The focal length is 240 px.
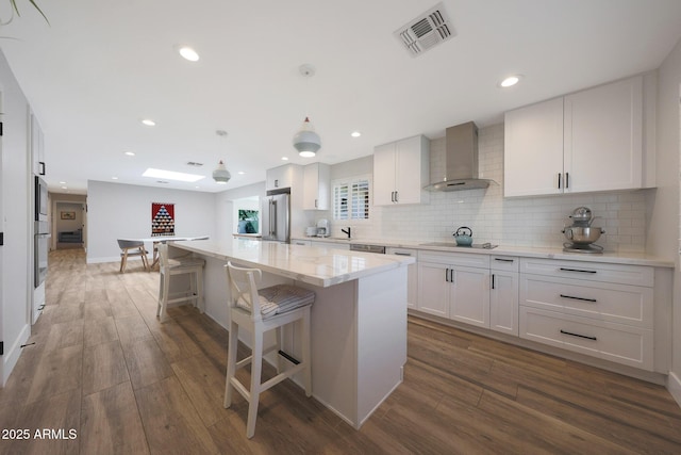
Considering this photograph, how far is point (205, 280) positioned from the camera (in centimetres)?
301

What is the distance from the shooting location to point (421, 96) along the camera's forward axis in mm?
2350

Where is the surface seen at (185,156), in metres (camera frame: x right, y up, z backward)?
(-2.82, 1.30, -4.36)

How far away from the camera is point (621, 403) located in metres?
1.57

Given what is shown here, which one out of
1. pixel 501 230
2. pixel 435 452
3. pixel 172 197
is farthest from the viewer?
pixel 172 197

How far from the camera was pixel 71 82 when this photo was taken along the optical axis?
7.02 ft

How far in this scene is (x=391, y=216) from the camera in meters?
3.97

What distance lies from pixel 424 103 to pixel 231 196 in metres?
7.49

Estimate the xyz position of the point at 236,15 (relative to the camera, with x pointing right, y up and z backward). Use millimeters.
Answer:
(-638, 1302, -1472)

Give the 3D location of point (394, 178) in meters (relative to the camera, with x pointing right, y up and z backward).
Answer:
(0.80, 0.73, -3.56)

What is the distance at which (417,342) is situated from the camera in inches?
92.3

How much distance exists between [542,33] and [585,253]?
5.89ft

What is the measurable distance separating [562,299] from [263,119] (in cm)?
352

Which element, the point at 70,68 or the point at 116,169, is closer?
the point at 70,68

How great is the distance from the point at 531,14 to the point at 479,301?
7.53ft

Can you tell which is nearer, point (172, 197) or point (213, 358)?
point (213, 358)

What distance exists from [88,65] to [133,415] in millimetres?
2575

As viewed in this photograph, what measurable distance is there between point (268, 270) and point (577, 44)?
8.44 ft

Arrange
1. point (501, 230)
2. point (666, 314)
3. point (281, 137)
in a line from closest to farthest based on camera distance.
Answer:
point (666, 314)
point (501, 230)
point (281, 137)

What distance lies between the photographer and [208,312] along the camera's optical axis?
295 centimetres

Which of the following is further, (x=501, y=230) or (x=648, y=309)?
(x=501, y=230)

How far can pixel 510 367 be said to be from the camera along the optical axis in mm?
1951

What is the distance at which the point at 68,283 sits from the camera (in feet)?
14.4
